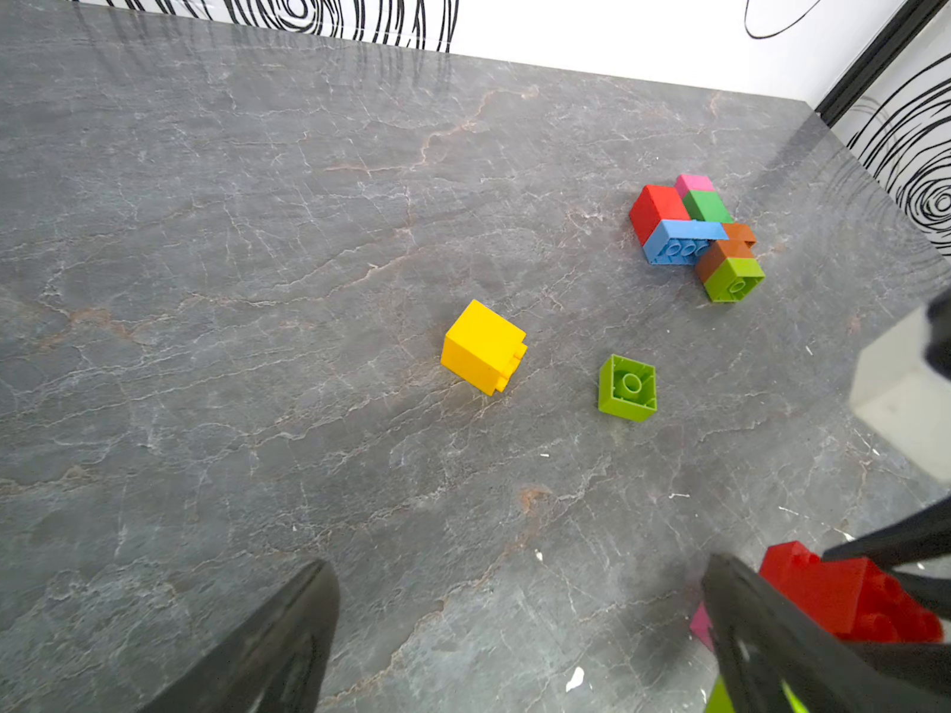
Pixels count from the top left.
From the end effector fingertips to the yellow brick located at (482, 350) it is 15 centimetres.
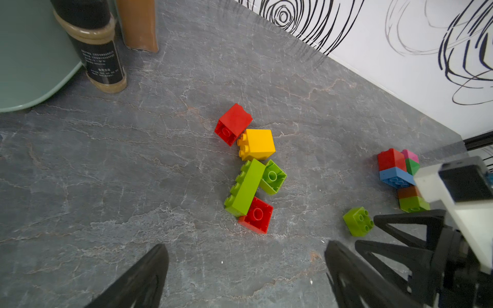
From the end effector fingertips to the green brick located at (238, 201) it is 10 centimetres.
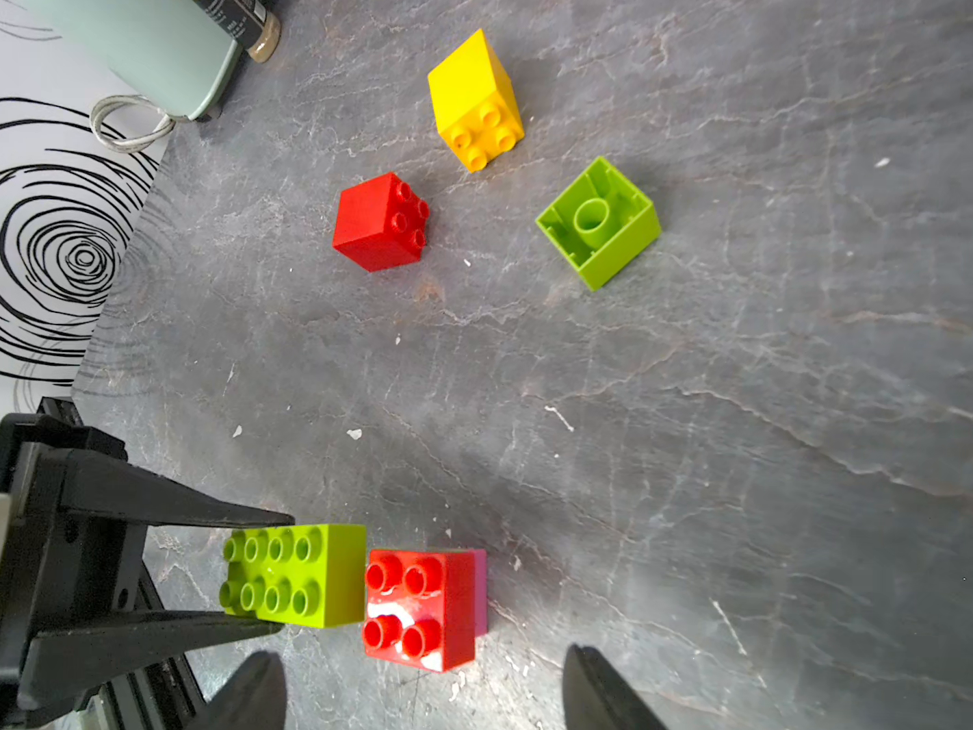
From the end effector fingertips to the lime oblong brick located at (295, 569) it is 8 centimetres.
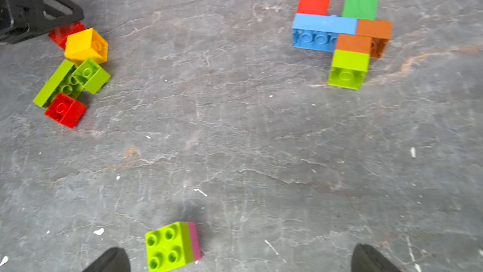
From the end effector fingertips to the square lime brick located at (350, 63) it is 20 centimetres.
